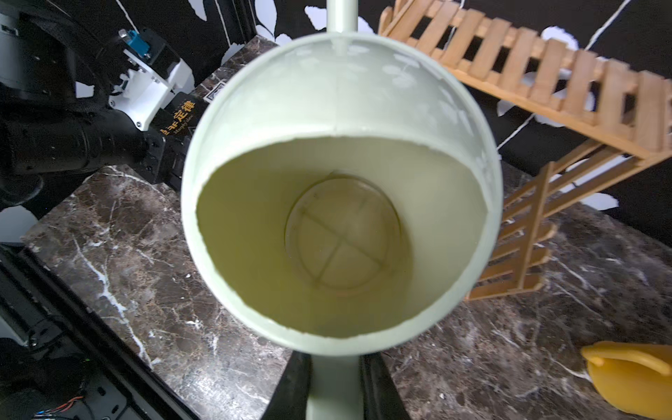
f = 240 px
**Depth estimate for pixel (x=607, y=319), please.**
0.425 metres

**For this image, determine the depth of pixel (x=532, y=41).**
0.262 metres

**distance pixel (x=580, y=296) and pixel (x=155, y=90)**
0.730 metres

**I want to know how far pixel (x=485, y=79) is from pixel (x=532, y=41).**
0.083 metres

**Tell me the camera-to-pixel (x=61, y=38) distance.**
0.179 metres

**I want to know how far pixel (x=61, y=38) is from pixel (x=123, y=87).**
0.061 metres

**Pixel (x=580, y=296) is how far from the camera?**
0.438 metres

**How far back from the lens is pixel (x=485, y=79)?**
0.244 metres

